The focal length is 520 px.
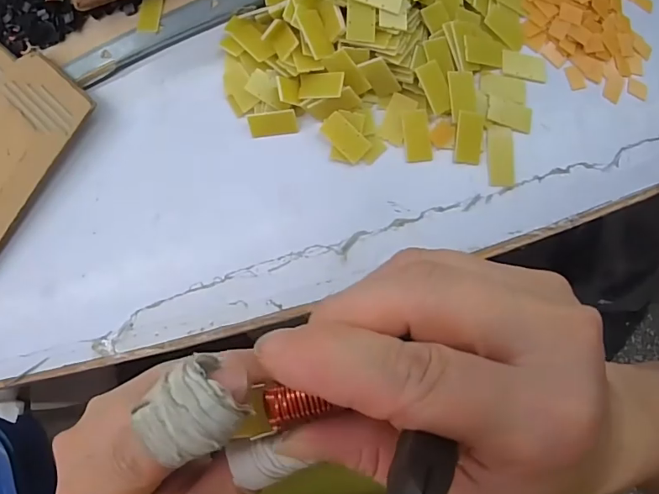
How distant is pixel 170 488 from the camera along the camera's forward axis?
15.2 centimetres

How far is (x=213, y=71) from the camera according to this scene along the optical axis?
306 mm

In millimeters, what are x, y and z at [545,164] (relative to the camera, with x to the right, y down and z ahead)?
(130, -47, 283)

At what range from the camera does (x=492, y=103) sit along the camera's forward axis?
284mm

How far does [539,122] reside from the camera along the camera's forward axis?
28.4 centimetres

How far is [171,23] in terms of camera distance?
303mm

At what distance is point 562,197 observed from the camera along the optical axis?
11.09 inches

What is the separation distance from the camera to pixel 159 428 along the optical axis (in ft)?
0.392

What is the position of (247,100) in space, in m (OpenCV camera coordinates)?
(-0.045, -0.086, 0.293)

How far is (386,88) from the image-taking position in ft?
0.945

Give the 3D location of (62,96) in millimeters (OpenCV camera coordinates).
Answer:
(-169, -102, 294)

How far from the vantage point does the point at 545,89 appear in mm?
283
